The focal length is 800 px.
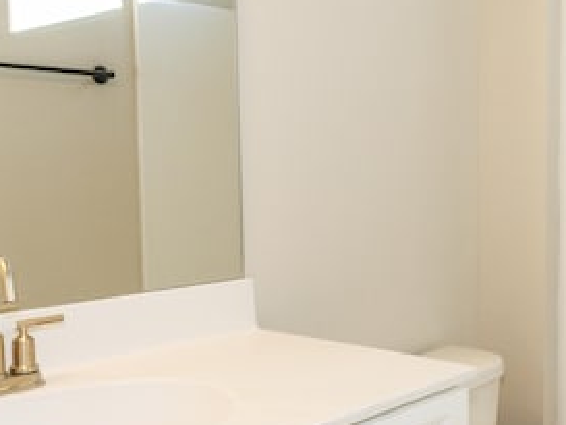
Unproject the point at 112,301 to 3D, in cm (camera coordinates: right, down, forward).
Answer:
(-29, 16, 144)

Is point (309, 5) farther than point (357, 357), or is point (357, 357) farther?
point (309, 5)

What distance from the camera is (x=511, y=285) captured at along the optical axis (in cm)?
218

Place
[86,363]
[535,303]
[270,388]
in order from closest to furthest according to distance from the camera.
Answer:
[270,388] < [86,363] < [535,303]

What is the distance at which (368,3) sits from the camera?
75.1 inches

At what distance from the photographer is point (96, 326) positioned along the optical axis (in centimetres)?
142

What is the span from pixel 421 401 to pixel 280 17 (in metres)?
0.92

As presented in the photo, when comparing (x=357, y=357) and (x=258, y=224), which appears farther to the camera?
(x=258, y=224)

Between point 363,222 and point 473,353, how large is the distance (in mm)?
465

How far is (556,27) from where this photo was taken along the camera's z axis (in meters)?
2.11

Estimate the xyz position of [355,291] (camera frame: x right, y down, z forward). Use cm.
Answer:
(18, 19, 191)

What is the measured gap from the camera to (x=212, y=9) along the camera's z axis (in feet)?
5.39

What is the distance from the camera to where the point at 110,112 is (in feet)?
5.00

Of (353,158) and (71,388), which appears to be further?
(353,158)

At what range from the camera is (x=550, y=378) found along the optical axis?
7.01ft

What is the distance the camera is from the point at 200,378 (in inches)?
50.0

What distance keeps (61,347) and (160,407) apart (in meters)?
0.22

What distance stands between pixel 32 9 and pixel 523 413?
5.25 feet

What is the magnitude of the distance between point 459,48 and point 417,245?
0.57m

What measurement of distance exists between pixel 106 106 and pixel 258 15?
1.26ft

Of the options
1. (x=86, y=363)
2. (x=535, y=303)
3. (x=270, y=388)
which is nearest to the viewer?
(x=270, y=388)

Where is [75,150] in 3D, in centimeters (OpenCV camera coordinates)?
(-35, -11, 147)

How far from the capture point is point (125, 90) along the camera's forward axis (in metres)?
1.55
